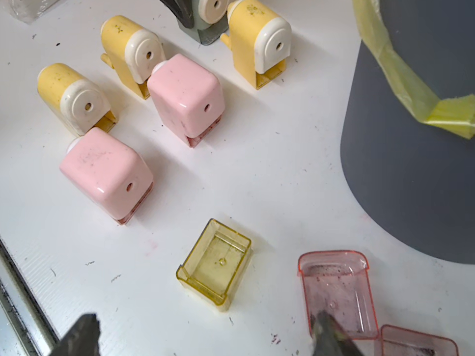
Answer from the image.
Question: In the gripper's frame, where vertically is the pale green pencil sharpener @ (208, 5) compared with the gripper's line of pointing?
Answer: Up 0.053 meters.

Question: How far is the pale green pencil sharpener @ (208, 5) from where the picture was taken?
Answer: About 0.412 meters.

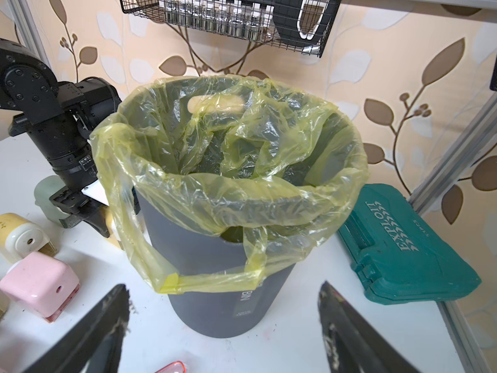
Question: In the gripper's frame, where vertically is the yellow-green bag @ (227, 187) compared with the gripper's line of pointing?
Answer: Up 0.025 meters.

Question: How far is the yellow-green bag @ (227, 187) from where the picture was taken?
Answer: About 0.128 meters.

